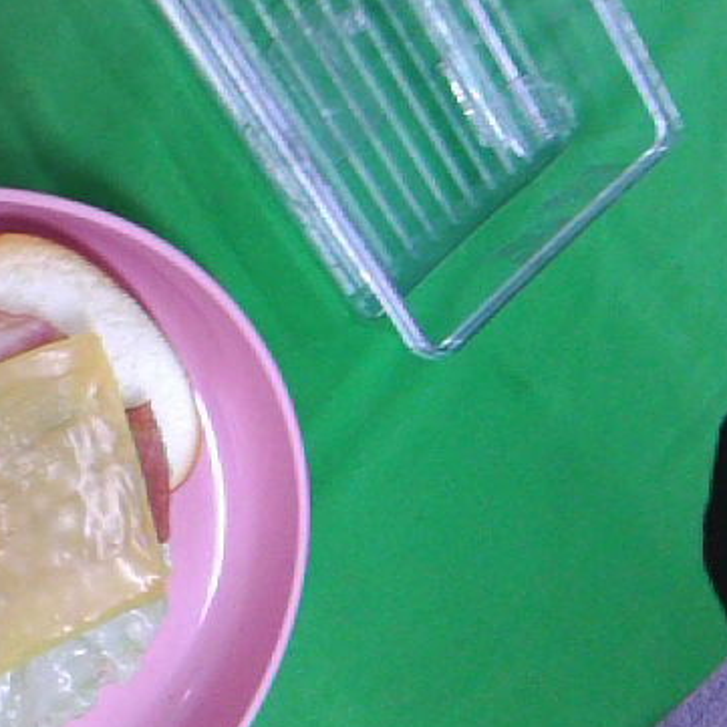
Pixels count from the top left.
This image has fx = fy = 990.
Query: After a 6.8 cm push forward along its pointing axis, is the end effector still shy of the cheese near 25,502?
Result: yep
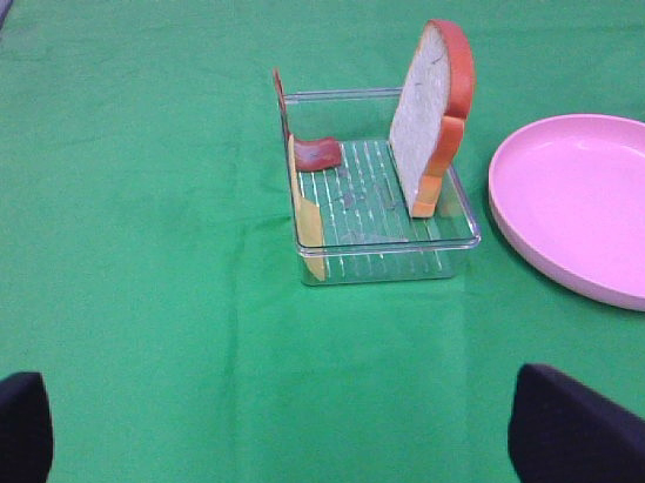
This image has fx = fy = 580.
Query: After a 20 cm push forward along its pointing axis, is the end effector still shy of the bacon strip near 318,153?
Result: yep
